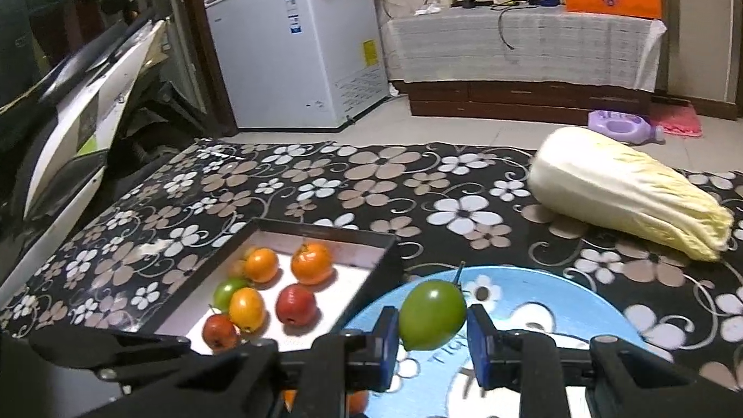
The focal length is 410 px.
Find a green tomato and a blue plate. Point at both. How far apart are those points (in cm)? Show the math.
Green tomato: at (434, 308), depth ~ 14.0 cm
Blue plate: at (434, 389), depth ~ 24.8 cm
Difference in the image plane ~ 8.1 cm
Depth difference = 24.8 - 14.0 = 10.8 cm
Distance = sqrt(difference in the image plane**2 + depth difference**2) = sqrt(8.1**2 + 10.8**2) = 13.5 cm
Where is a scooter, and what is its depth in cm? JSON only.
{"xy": [98, 118], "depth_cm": 88.5}
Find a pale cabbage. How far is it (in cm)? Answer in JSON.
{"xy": [588, 177], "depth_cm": 33.8}
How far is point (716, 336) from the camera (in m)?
0.241
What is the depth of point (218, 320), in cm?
28.7
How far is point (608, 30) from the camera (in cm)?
137.7
